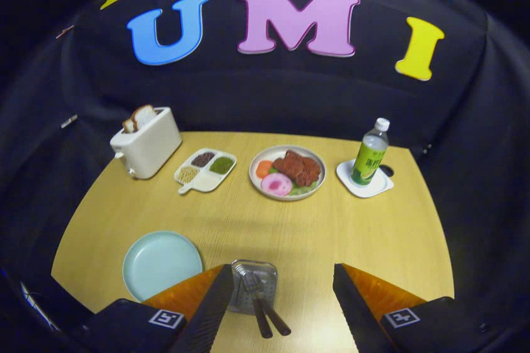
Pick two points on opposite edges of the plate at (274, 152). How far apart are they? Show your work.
True size ≈ 20.2 cm
Edges: (248, 173), (325, 173)
Size in pixels = 325 − 248 = 77 px
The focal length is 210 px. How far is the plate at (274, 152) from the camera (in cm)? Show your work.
Depth = focal length × true size ÷ size in pixels = 210 × 20.2 ÷ 77 = 55.1 cm
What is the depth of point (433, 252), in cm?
37.2
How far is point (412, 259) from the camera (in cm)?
36.7
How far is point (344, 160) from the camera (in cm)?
59.5
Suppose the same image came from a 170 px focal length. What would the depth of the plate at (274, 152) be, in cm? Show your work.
Depth = focal length × true size ÷ size in pixels = 170 × 20.2 ÷ 77 = 44.6 cm
